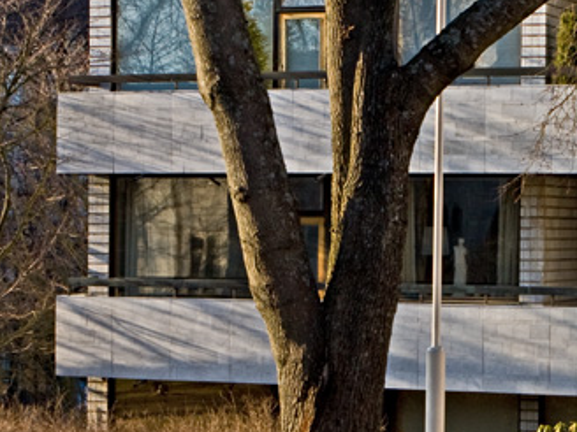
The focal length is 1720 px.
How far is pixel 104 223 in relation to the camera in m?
28.2

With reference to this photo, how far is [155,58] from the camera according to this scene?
27726mm

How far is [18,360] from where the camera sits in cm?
3967

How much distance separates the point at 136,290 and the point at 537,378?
23.6ft

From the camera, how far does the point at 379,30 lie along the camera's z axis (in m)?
10.4

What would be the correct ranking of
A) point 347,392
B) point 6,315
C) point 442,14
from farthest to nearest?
point 6,315 > point 442,14 > point 347,392

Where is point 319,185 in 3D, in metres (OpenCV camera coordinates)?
(0.48, -0.48, 26.70)

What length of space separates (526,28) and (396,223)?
1553 cm

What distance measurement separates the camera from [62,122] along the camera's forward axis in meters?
27.5

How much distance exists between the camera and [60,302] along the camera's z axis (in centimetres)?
2749

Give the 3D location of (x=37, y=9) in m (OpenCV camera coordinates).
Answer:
(-5.51, -4.55, 38.51)

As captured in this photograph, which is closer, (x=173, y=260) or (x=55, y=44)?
(x=173, y=260)

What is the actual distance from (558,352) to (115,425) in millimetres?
7344

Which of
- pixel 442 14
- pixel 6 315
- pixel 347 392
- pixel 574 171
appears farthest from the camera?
pixel 6 315

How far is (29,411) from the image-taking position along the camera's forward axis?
1976cm

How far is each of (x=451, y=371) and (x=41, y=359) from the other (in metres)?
16.5

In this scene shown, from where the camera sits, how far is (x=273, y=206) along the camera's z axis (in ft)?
34.1

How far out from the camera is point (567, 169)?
24.2 metres

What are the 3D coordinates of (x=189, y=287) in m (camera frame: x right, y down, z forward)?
(-1.55, 1.12, 27.07)

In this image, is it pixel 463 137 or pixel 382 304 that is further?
pixel 463 137

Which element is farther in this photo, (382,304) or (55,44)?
(55,44)

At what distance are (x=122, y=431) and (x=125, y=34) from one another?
10.6 metres

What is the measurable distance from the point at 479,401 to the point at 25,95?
15.1 meters
